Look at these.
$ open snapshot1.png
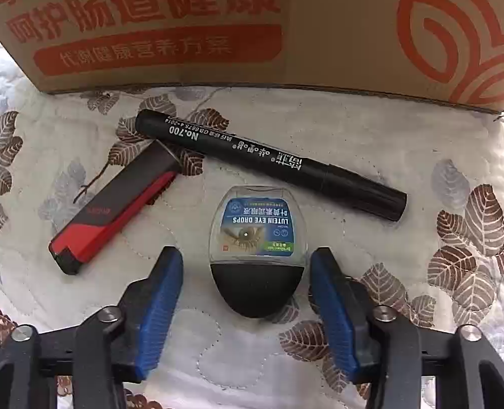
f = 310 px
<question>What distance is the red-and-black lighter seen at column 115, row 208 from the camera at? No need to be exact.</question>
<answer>around 13 cm</answer>
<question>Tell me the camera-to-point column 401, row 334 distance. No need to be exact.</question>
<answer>around 7 cm</answer>
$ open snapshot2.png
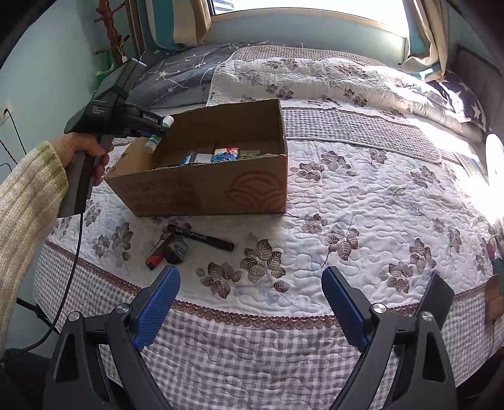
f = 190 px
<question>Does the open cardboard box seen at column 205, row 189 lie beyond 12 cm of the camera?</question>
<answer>yes</answer>
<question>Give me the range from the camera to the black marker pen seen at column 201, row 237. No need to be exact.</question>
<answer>around 32 cm</answer>
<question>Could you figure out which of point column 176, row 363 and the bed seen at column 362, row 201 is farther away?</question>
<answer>the bed seen at column 362, row 201</answer>
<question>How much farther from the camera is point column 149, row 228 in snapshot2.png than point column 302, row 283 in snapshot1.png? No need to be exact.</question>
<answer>23 cm</answer>
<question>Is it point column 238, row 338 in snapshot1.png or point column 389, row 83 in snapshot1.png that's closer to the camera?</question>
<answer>point column 238, row 338 in snapshot1.png</answer>
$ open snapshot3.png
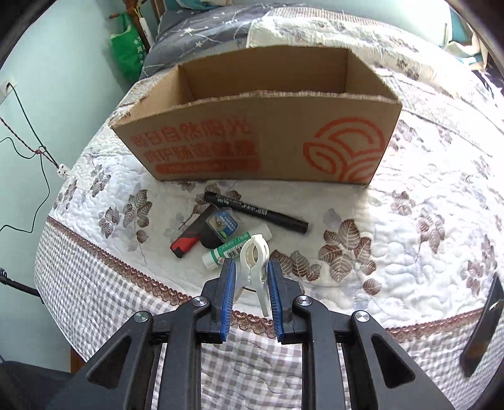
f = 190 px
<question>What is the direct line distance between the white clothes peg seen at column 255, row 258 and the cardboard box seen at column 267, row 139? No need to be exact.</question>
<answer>around 12 cm</answer>
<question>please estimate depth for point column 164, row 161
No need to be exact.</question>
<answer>around 24 cm</answer>
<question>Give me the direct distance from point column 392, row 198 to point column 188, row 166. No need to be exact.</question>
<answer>around 27 cm</answer>
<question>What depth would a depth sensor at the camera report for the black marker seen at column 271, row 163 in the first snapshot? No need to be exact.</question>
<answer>around 13 cm</answer>
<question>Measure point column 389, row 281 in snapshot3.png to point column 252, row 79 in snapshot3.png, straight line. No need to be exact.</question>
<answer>around 39 cm</answer>
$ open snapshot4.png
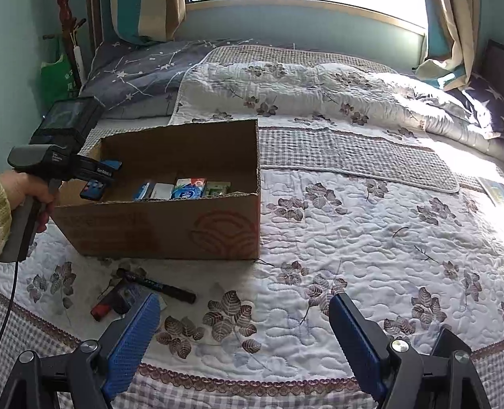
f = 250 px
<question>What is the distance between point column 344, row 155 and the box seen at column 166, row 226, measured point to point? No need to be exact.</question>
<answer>around 43 cm</answer>
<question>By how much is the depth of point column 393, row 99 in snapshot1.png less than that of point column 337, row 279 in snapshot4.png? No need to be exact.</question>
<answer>18 cm</answer>
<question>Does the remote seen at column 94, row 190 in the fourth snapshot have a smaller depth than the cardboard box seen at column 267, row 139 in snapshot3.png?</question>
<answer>no</answer>
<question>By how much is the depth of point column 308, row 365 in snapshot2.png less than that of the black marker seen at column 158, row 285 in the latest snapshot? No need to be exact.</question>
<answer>12 cm</answer>
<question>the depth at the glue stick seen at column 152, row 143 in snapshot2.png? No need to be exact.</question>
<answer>around 28 cm</answer>
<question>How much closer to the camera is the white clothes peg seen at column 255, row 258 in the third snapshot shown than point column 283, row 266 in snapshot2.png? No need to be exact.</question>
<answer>16 cm</answer>
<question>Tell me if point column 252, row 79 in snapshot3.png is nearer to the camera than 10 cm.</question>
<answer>no</answer>
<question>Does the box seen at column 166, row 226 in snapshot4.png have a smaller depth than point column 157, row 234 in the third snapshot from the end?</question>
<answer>yes</answer>
